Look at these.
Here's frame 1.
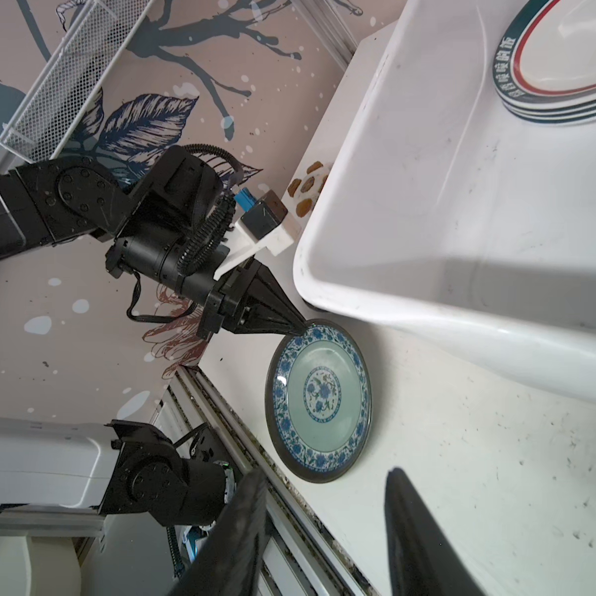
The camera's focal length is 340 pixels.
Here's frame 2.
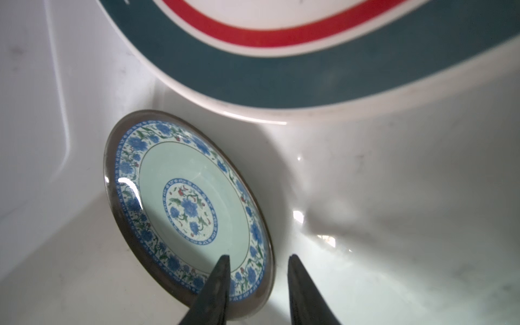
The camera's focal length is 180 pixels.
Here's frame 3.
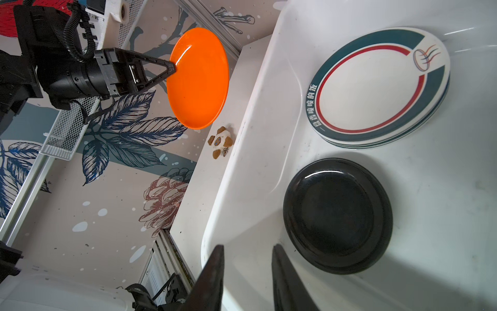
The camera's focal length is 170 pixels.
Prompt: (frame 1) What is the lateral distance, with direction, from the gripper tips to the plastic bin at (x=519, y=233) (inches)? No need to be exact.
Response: Right by 7 inches.

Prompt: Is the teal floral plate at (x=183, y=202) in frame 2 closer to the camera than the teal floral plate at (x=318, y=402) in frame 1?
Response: Yes.

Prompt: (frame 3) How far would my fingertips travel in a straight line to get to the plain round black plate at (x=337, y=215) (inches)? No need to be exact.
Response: ~9 inches.

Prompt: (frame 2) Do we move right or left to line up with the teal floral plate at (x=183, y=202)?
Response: Left.

